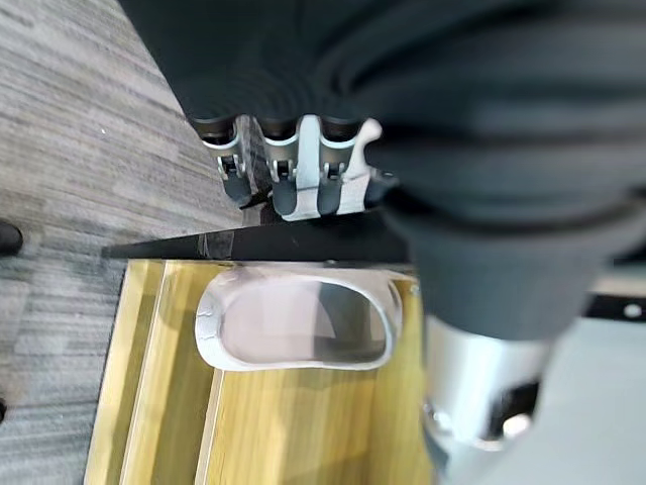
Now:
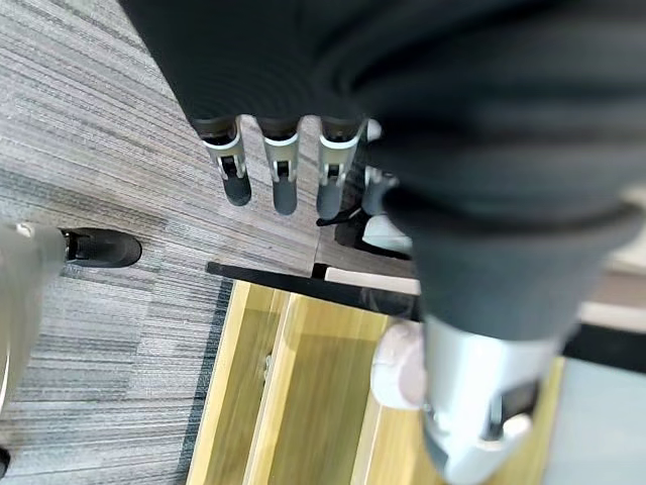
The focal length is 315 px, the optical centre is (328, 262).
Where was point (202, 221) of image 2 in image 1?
[93, 202]
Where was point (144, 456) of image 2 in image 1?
[37, 469]
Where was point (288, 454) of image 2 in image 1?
[176, 450]
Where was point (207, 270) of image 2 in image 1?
[102, 256]
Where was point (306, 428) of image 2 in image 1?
[198, 419]
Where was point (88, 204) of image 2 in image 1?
out of view
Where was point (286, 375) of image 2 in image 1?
[166, 359]
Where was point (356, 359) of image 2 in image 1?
hidden
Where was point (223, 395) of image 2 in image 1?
[121, 394]
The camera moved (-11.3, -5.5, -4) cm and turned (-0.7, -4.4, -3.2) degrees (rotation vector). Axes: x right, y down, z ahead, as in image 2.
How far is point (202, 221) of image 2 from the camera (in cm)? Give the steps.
In image 1: (93, 202)
Lens distortion: small
Without the rotation = (93, 202) rotated by (0.7, 4.4, 3.2) degrees = (132, 189)
Disparity in x = 132 - 202 = -70 px
Pixels from centre = 132 - 328 = -196 px
Depth = (focal length × move right - pixels from centre × move ahead) / disparity = (315 × (-11.3) - (-196) × (-4)) / (-70) = (-3559.5 - 784) / (-70) = -4343.5 / (-70) = 62.0 cm
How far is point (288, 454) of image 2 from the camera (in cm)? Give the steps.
In image 1: (176, 450)
Lens distortion: small
Without the rotation = (176, 450) rotated by (0.7, 4.4, 3.2) degrees = (196, 431)
Disparity in x = 196 - 288 = -92 px
Pixels from centre = 196 - 328 = -132 px
Depth = (focal length × move right - pixels from centre × move ahead) / disparity = (315 × (-11.3) - (-132) × (-4)) / (-92) = (-3559.5 - 528) / (-92) = -4087.5 / (-92) = 44.4 cm
